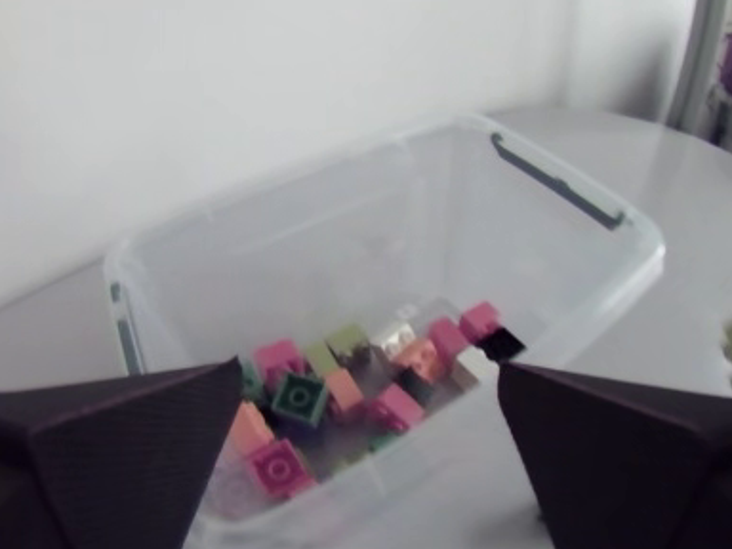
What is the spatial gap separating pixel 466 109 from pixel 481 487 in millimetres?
597

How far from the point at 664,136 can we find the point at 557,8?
1.058ft

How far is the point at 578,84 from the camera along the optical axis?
0.81 metres

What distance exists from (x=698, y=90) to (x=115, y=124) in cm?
100.6

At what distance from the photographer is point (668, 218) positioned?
1.621 ft

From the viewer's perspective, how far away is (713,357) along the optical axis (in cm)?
33.6

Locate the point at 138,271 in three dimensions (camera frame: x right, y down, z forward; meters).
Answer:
(-0.130, -0.001, 0.223)

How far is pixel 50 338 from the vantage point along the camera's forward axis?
0.39 m

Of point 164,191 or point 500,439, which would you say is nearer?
point 500,439

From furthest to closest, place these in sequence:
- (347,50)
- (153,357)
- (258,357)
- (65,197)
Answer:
1. (347,50)
2. (65,197)
3. (258,357)
4. (153,357)

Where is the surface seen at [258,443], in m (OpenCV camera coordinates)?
(-0.070, 0.110, 0.261)

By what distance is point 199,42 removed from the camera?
15.76 inches

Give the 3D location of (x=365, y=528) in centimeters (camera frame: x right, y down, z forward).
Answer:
(-0.1, 18.0, 26.8)

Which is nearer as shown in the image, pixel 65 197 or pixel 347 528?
pixel 347 528

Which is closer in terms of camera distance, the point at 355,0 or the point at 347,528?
the point at 347,528

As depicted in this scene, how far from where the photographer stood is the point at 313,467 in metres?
0.29

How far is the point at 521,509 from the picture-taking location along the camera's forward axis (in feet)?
0.88

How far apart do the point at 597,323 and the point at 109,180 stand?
0.50m

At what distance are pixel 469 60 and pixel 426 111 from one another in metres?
0.12

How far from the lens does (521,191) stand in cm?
29.8

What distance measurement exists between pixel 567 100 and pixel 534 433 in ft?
3.05

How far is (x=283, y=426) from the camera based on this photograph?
11.73 inches

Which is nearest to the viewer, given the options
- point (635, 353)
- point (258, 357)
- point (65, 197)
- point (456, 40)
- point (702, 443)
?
point (702, 443)
